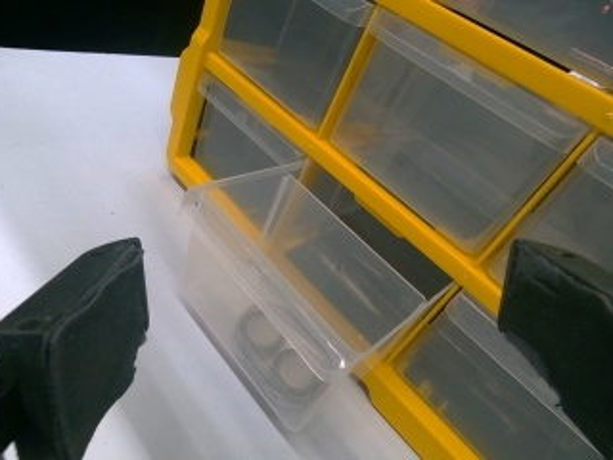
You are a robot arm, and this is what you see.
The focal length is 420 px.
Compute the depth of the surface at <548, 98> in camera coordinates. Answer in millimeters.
Roughly 183 millimeters.

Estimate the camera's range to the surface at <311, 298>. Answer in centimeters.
It's roughly 28.4 centimeters from the lens.

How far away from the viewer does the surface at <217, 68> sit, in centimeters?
I'd say 30.9 centimeters.

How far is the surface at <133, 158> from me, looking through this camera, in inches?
Roughly 14.8 inches.

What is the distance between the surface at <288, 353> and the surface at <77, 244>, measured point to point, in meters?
I get 0.174 meters.

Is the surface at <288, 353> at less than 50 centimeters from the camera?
yes

